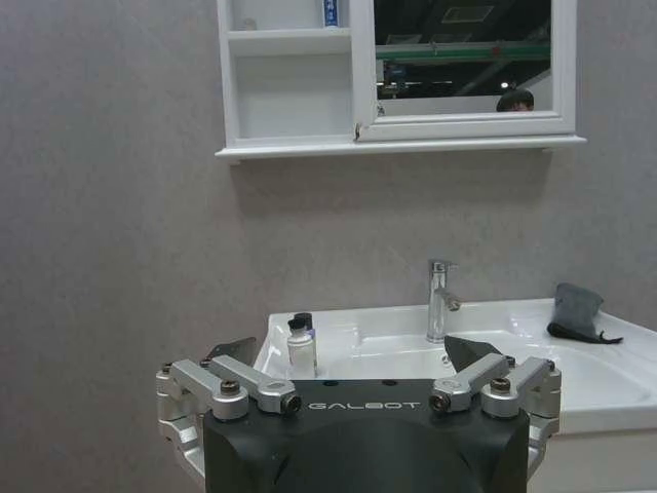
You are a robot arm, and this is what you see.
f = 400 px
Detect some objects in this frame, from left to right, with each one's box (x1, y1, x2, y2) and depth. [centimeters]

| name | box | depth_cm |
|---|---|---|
| white mirror cabinet | [217, 0, 585, 163] | 94.8 |
| white sink | [255, 300, 657, 493] | 55.3 |
| clear bottle | [287, 318, 316, 380] | 61.7 |
| chrome faucet | [427, 260, 461, 343] | 92.4 |
| gray cloth | [547, 283, 622, 344] | 93.3 |

